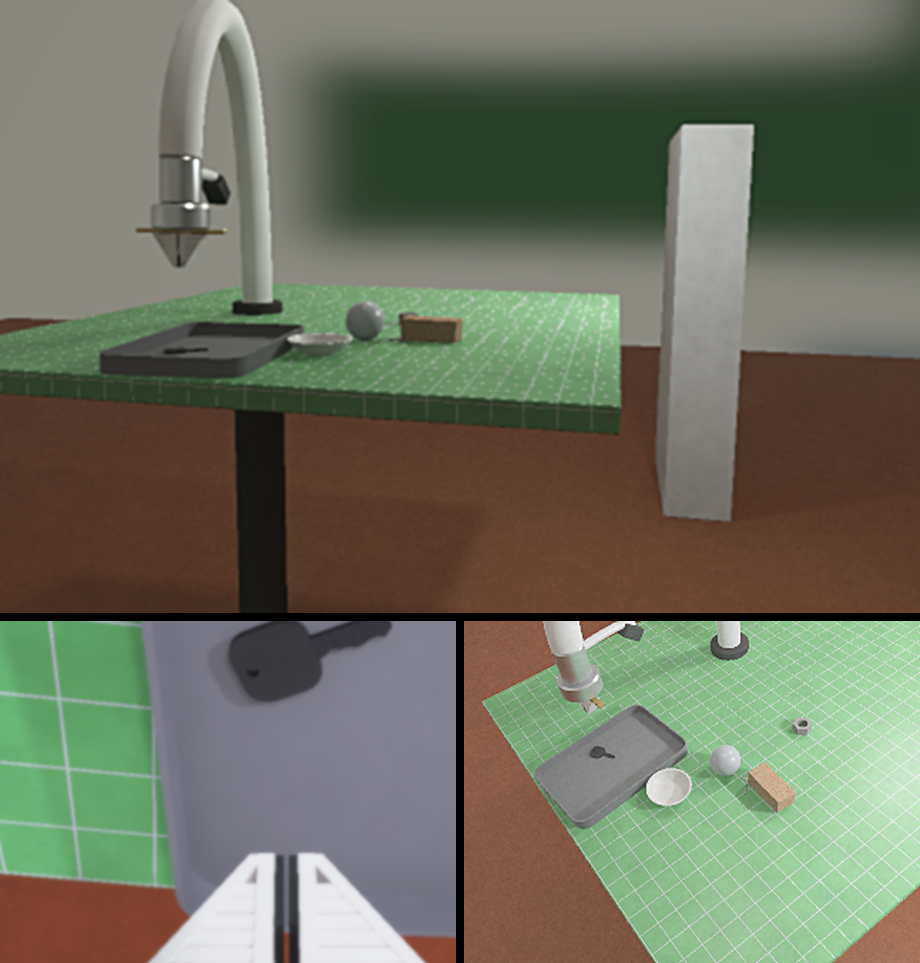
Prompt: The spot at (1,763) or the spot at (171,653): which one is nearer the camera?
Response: spot at (171,653)

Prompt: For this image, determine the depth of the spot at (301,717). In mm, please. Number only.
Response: 249

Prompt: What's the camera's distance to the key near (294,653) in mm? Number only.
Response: 227

